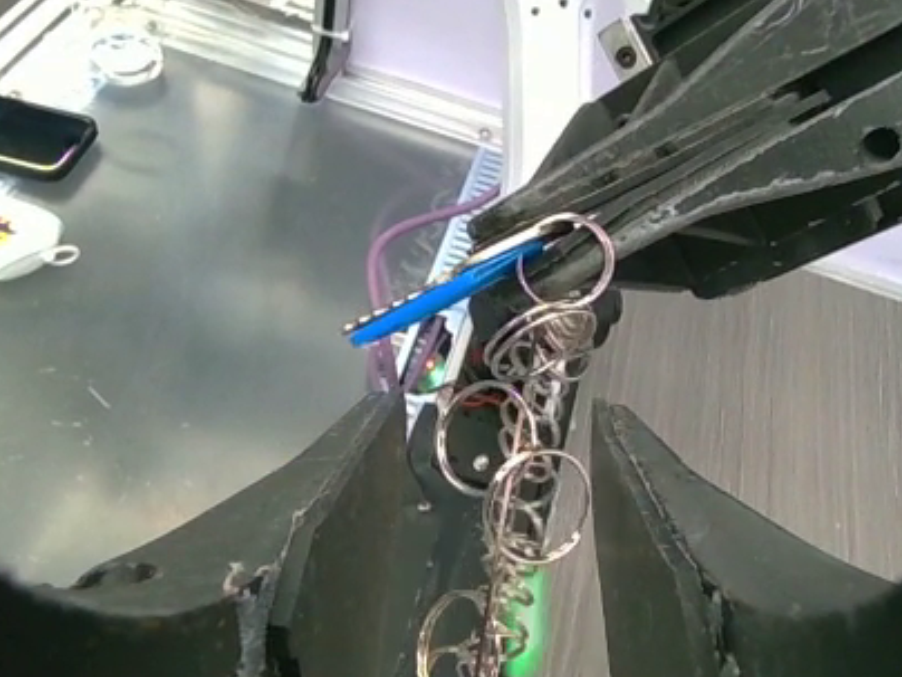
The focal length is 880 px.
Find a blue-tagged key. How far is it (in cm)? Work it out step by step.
Pixel: (490, 267)
Opposite edges: (350, 343), (540, 239)
Size in the image = sqrt((540 - 350)^2 + (343 - 239)^2) = 217 px
Actual size ≈ 4.2 cm
Distance from the camera = focal length * actual size / size in the image = 880 * 4.2 / 217 = 17.0 cm
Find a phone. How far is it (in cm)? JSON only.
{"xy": [7, 135], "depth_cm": 70.1}
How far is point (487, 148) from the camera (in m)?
0.83
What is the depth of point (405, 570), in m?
0.56
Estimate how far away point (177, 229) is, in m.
0.70
